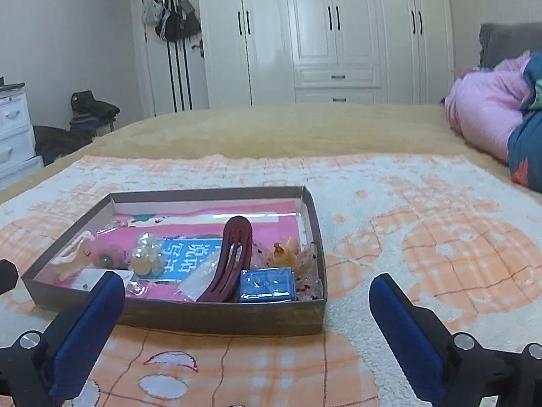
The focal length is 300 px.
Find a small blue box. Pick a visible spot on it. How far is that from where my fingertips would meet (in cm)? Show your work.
Where the fingertips would meet: at (249, 276), depth ≈ 12.9 cm
Small blue box: at (259, 285), depth ≈ 22.6 cm
Ahead = object depth − fingertip depth = 22.6 − 12.9 = 9.7 cm
Right of the fingertips ≈ 0.8 cm
Down from the fingertips ≈ 3.5 cm
Straight-line distance = √(ahead² + right² + down²) = √(9.7² + 0.8² + 3.5²) = 10.3 cm
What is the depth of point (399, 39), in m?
2.216
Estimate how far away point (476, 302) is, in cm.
20.7
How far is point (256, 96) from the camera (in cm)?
266.1
